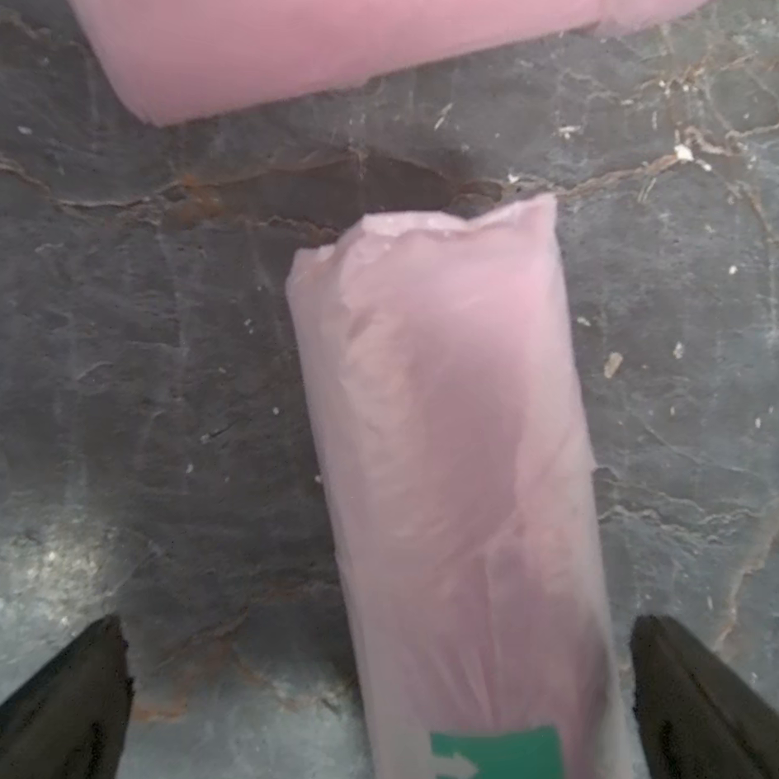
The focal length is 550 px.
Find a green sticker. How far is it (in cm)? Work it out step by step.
Position in the image: (494, 766)
Edges: (435, 769), (564, 760)
Size in pixels = sqrt((564 - 435)**2 + (769 - 760)**2) = 129 px
True size ~ 2.0 cm
Depth = focal length * true size / size in pixels = 550 * 2.0 / 129 = 8.5 cm
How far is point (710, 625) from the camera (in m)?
0.14
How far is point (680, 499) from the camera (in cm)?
13.9
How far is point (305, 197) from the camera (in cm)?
12.0
